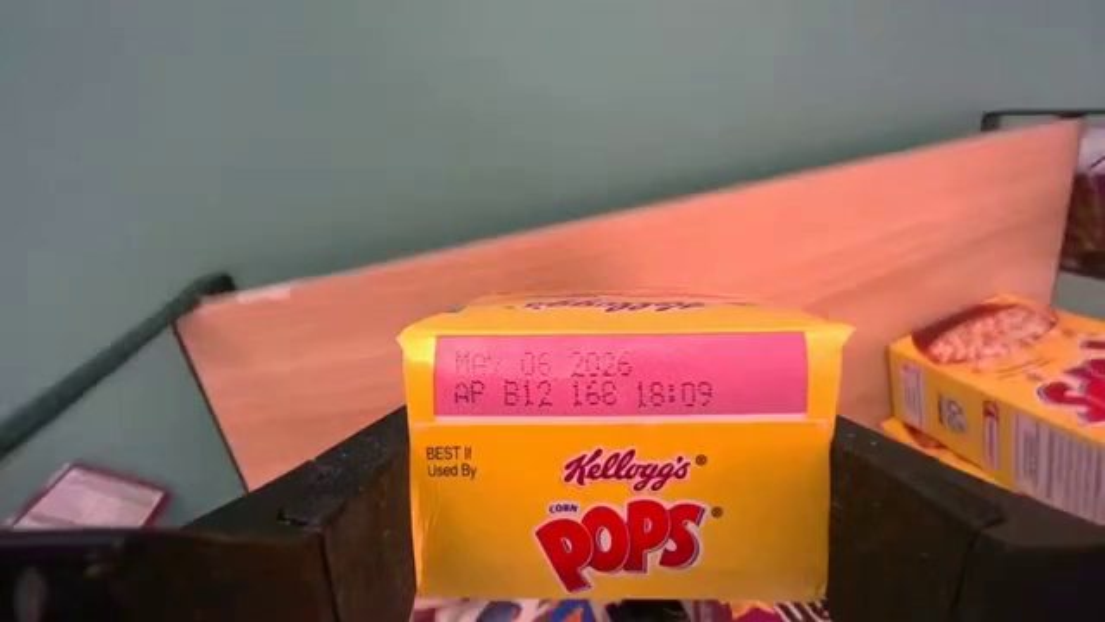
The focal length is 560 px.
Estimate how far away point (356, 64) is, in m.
0.227
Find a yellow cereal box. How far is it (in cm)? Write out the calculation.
Pixel: (625, 458)
Edge pixels: (412, 447), (829, 452)
Size in the image = sqrt((829 - 412)^2 + (452 - 447)^2) = 417 px
Actual size: about 6.3 cm
Depth = focal length * actual size / size in the image = 560 * 6.3 / 417 = 8.5 cm
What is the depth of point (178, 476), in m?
0.259
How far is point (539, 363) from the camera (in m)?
0.090
